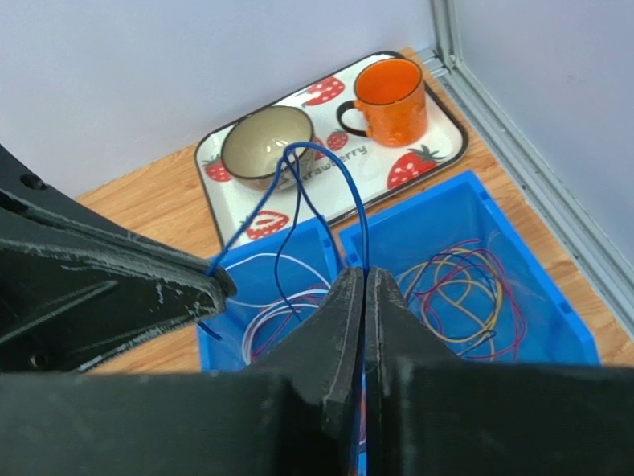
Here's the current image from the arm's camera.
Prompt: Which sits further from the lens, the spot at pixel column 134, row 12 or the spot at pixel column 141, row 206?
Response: the spot at pixel column 141, row 206

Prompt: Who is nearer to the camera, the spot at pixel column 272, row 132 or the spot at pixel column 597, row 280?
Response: the spot at pixel column 597, row 280

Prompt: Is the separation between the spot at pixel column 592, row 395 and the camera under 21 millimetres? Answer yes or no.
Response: no

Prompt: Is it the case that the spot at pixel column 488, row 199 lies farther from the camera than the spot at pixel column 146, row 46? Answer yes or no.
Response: no

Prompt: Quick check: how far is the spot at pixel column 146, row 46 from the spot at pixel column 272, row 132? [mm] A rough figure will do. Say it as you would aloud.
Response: one hundred ninety-seven millimetres

